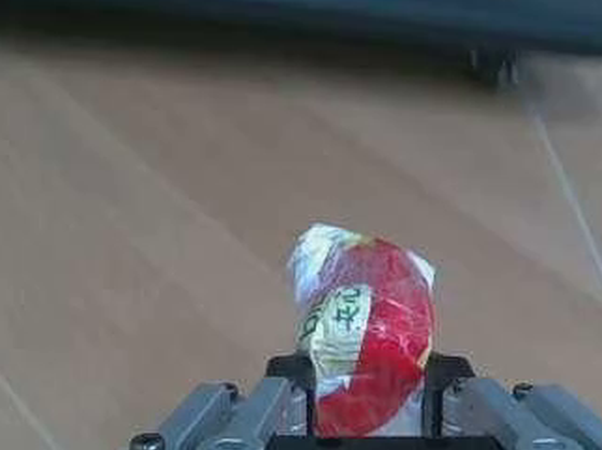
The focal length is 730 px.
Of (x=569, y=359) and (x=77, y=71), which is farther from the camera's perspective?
(x=77, y=71)

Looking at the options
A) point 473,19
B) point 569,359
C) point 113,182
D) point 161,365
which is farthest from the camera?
point 473,19

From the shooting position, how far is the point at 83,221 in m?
0.409

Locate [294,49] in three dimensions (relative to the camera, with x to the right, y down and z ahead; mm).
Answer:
(-5, -143, 591)

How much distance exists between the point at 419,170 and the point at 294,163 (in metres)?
0.086

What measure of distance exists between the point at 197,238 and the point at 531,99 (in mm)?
326

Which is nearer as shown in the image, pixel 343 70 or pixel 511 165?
pixel 511 165

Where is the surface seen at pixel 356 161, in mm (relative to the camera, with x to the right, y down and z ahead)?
(37, -43, 492)

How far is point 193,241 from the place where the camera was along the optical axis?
0.411 meters

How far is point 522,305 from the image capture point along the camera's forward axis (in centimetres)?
41.3

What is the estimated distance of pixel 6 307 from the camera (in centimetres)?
35.8

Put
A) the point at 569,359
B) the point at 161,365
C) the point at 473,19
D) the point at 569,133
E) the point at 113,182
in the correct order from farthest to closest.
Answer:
the point at 569,133 > the point at 473,19 > the point at 113,182 > the point at 569,359 > the point at 161,365

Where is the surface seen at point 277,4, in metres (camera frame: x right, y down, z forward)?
(-0.015, -0.147, 0.485)

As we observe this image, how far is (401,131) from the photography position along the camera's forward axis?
0.526 metres

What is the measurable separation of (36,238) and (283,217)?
0.451ft

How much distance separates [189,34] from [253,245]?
0.242 metres

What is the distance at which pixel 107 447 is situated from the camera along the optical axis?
31.1cm

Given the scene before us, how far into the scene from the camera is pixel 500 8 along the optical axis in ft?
1.656

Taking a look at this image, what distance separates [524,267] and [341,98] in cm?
19.5

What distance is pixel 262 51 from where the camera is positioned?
1.906 ft

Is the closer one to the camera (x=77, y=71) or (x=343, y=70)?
(x=77, y=71)

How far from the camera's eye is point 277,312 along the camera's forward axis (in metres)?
0.382

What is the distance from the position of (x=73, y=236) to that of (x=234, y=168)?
111mm
